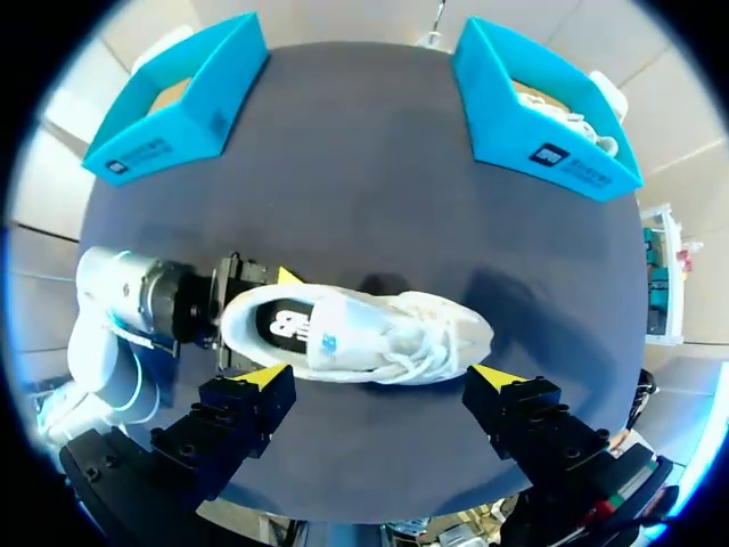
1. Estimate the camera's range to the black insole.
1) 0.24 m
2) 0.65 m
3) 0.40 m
1
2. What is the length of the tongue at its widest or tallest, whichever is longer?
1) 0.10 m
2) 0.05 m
1
